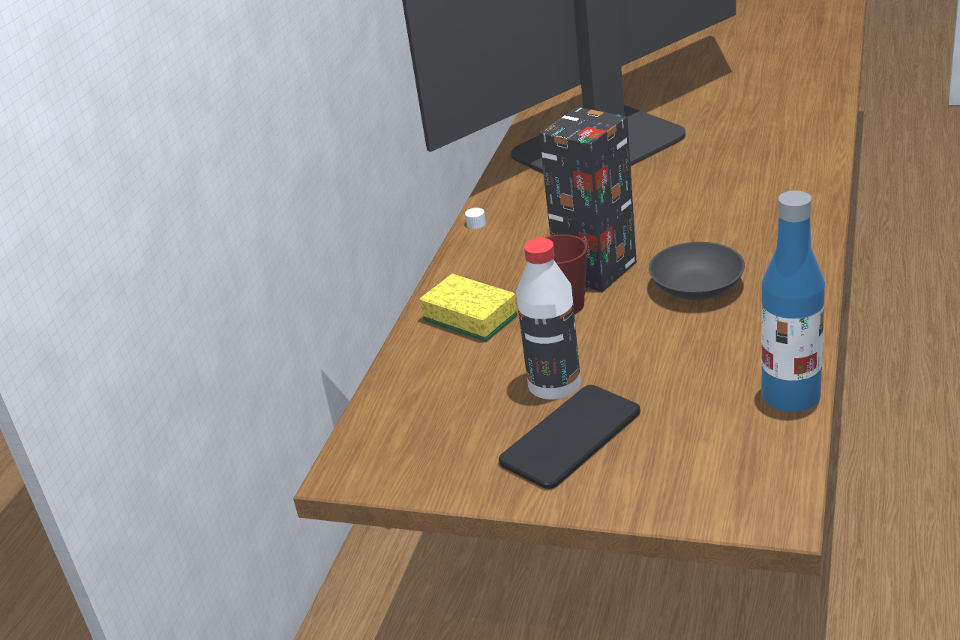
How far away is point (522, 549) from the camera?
6.759ft

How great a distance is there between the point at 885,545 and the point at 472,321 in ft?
3.056

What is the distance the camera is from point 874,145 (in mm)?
3085

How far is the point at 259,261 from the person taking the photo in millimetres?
1776

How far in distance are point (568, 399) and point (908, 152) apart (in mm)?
2048

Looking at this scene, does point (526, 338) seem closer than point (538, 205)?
Yes

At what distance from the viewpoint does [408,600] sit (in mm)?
1996

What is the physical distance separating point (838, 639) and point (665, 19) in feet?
3.119

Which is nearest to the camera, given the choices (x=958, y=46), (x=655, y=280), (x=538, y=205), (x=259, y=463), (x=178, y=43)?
(x=655, y=280)

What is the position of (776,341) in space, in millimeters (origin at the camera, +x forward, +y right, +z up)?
(1210, 293, -21)

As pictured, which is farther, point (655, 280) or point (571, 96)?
point (571, 96)

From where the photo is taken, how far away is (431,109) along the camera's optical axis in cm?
158.4

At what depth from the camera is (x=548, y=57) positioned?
5.491ft

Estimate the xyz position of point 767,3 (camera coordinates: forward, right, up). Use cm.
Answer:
(219.2, 51.4, 56.7)

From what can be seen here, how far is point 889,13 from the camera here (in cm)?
378.1

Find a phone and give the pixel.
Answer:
(568, 436)

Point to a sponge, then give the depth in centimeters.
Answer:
(469, 307), 142.5 centimeters

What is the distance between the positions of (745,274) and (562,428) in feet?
1.166

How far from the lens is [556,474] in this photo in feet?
3.946
